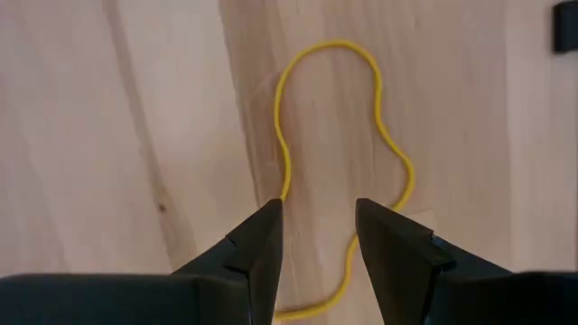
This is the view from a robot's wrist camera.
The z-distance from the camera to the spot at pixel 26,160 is 12.8 centimetres.
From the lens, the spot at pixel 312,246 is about 15.4 centimetres away.
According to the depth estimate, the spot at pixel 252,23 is 13.1 centimetres from the camera.
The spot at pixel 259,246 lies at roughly 6.9 centimetres from the camera.
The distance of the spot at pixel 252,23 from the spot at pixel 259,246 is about 10.5 centimetres.
